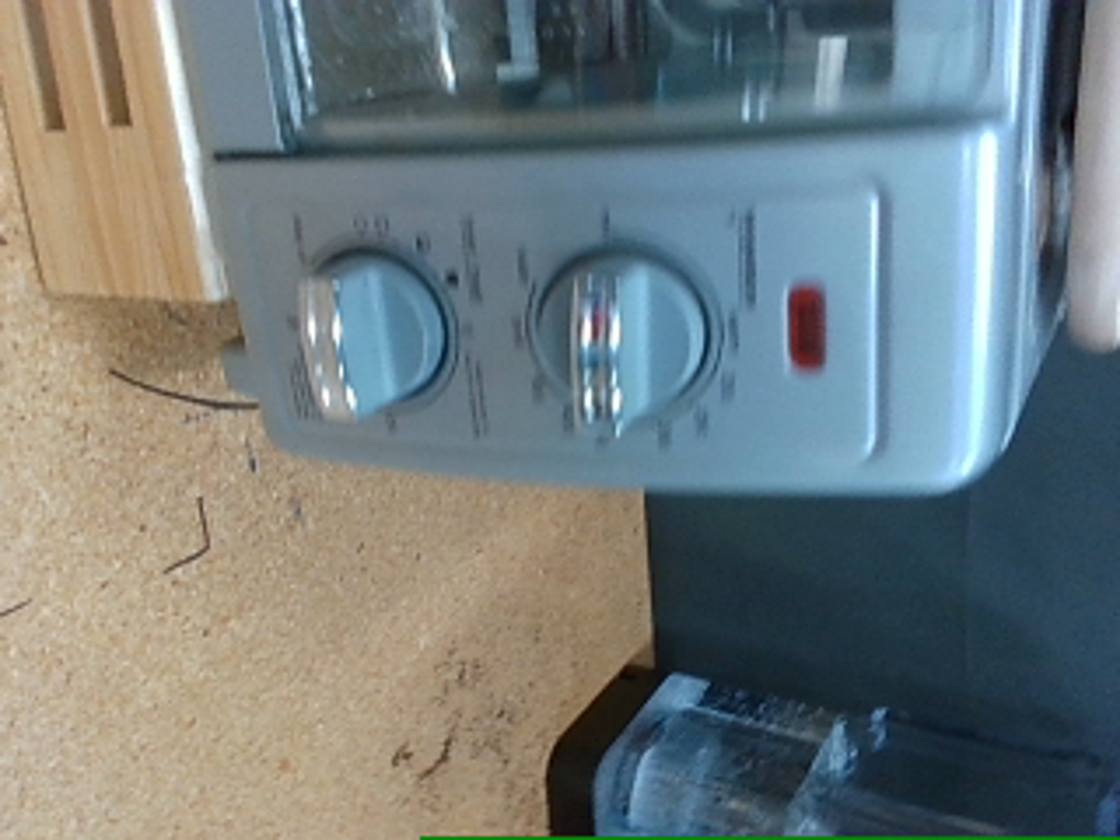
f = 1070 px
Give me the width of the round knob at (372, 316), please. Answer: 3.2 centimetres
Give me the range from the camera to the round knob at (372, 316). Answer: 23.7 centimetres
